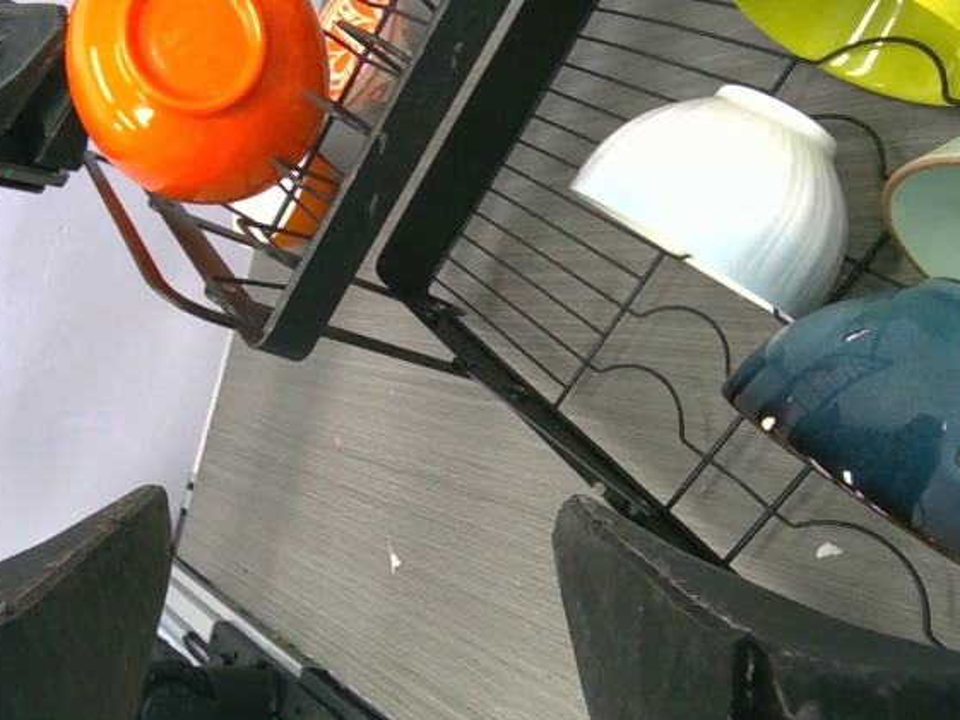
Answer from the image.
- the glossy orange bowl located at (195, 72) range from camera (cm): 28.2
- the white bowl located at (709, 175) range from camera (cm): 27.5
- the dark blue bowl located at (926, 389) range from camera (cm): 20.4
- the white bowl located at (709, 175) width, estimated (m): 0.096
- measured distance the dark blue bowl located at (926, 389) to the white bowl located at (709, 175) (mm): 113
